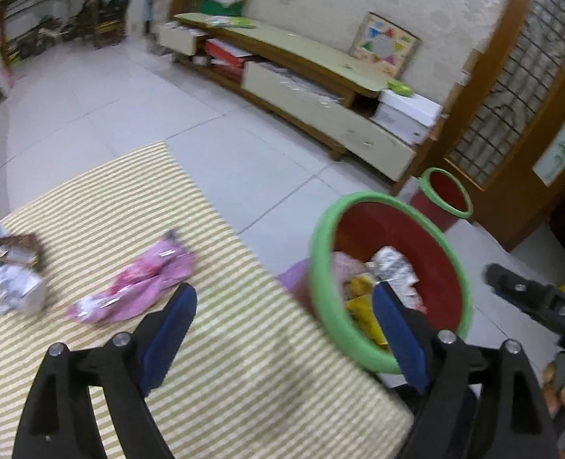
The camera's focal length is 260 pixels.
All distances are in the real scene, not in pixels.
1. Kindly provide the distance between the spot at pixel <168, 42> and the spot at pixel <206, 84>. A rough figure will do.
About 46 cm, straight-line.
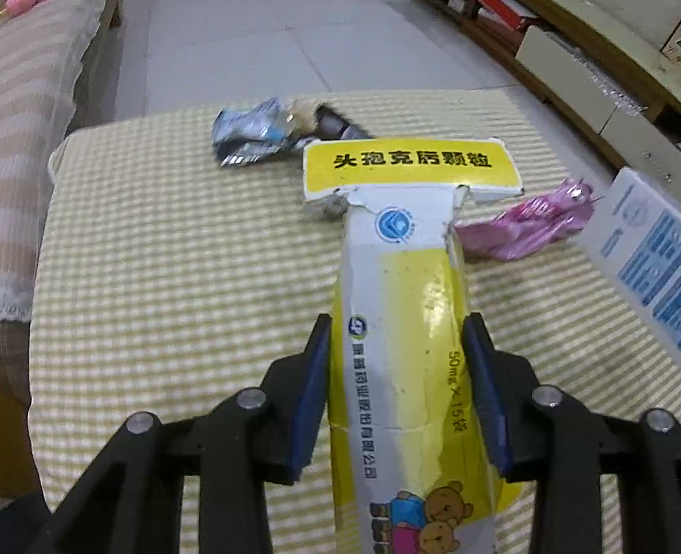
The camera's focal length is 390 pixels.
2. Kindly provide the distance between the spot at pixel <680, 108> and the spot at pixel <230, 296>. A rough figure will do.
About 123 cm, straight-line.
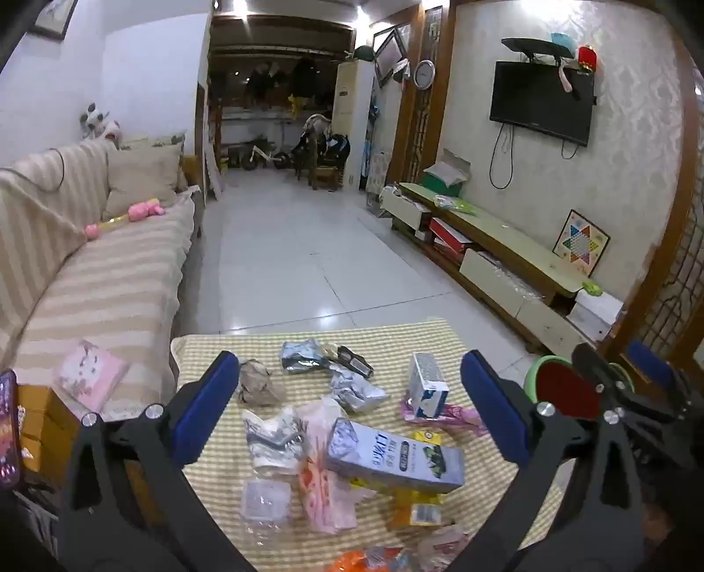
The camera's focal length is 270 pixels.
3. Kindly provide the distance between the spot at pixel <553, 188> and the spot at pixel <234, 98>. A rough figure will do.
About 422 cm, straight-line.
